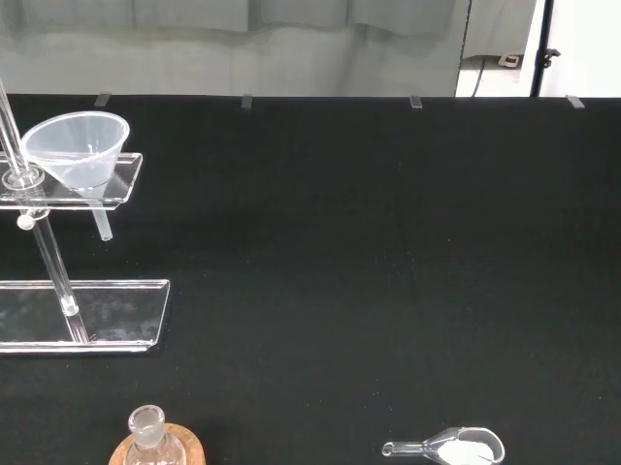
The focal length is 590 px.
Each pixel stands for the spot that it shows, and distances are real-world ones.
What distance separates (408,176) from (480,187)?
10.5cm

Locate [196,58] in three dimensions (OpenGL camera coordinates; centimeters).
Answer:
(-25.3, 38.1, -129.4)

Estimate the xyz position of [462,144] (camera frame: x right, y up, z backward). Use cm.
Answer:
(23.9, 14.3, -95.3)

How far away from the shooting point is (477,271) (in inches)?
28.56

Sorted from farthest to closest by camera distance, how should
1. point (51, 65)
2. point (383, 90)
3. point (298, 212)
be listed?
point (383, 90)
point (51, 65)
point (298, 212)

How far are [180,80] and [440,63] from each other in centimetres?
59.5

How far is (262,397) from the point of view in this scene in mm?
580

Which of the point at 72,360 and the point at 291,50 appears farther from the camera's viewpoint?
the point at 291,50

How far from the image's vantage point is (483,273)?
72.3cm

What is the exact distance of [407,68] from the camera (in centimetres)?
138.5

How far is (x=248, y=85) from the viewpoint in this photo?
135.5cm

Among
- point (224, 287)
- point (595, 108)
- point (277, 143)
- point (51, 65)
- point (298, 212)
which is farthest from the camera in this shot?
point (51, 65)

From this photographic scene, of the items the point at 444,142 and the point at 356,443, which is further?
the point at 444,142

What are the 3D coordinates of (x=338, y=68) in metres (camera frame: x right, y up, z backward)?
(0.057, 0.379, -1.358)

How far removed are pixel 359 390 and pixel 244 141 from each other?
1.612ft

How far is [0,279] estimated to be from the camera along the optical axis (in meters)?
0.692

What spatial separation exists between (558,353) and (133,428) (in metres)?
0.433

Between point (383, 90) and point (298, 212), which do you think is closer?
point (298, 212)

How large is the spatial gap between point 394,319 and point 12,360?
1.315 feet

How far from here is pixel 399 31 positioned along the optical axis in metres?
1.321

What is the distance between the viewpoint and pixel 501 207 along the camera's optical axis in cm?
82.7

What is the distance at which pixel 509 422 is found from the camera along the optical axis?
56.6cm

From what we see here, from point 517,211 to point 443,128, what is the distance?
0.769 ft
